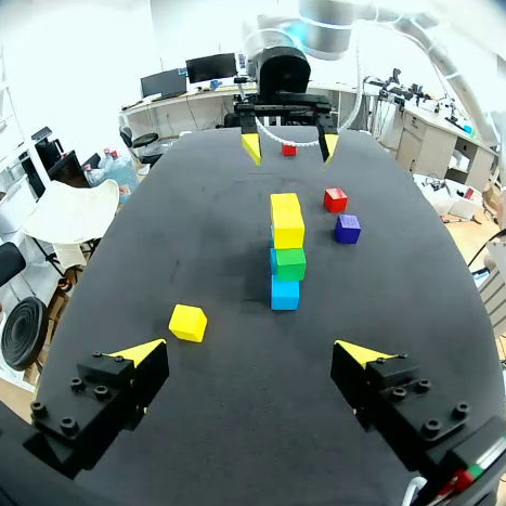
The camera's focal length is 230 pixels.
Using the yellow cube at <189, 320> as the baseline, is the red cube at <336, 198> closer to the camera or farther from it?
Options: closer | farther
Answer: farther
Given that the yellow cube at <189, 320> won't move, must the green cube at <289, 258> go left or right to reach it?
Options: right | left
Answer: left
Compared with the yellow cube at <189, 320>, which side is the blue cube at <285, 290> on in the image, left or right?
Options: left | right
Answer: right
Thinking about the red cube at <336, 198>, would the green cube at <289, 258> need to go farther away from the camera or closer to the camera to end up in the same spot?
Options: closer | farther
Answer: farther
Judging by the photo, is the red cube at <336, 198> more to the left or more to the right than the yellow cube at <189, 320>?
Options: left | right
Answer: right
